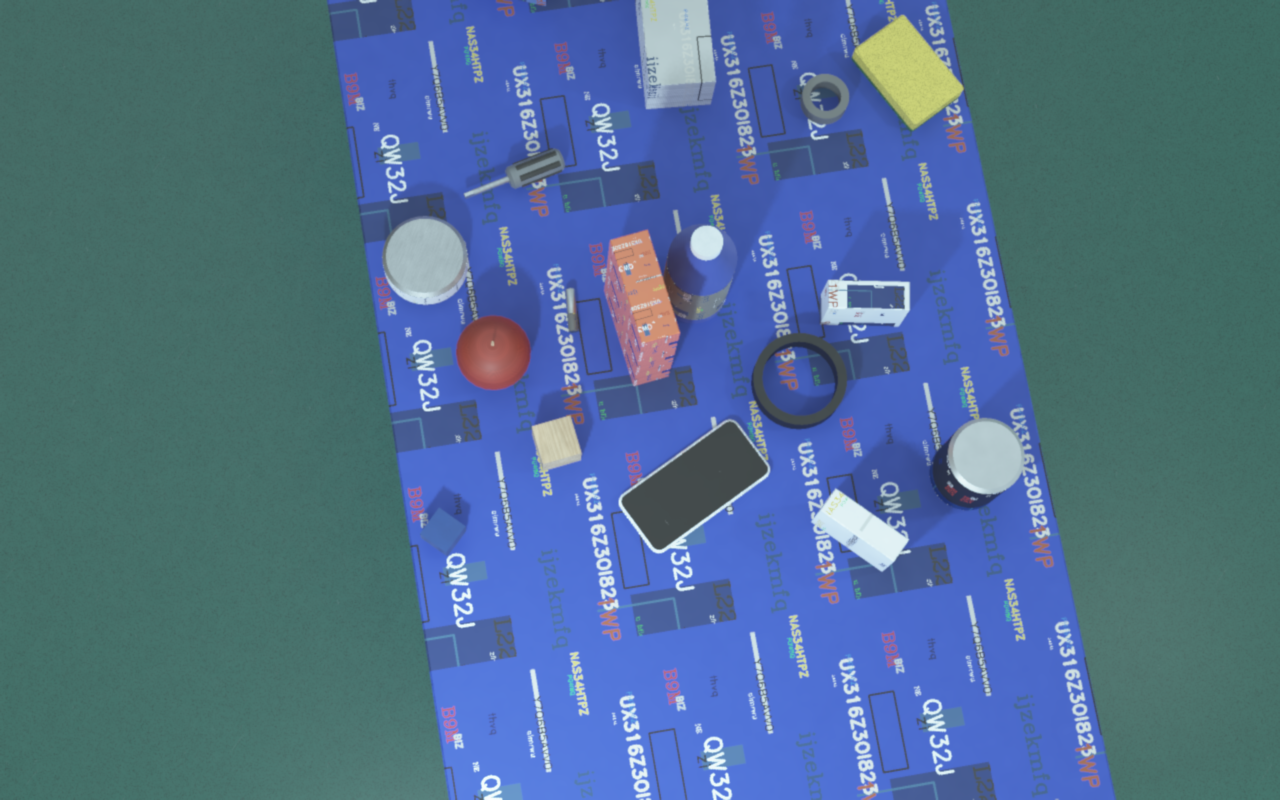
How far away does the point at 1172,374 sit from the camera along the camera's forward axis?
10.386 feet

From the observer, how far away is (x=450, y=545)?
2131 mm

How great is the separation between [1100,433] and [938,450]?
1.03 metres

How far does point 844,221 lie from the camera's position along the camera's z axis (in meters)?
2.25

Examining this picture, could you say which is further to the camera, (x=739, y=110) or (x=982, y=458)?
(x=739, y=110)

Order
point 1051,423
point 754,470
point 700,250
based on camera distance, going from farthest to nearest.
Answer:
point 1051,423 → point 754,470 → point 700,250

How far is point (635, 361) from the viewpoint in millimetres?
2121

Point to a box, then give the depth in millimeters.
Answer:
[864, 303], 2161 millimeters

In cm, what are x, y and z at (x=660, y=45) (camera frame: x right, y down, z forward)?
(2.1, -35.8, 220.7)

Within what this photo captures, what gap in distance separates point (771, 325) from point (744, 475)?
160mm

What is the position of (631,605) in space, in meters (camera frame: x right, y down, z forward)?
(-0.008, 0.203, 2.159)

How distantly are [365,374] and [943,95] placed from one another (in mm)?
1143

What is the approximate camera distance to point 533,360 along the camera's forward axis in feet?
7.23

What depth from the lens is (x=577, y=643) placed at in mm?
2148

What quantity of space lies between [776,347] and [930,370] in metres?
0.16

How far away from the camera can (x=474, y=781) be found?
2.12 meters

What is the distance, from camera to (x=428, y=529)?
2.13 meters

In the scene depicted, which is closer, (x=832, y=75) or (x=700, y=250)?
(x=700, y=250)
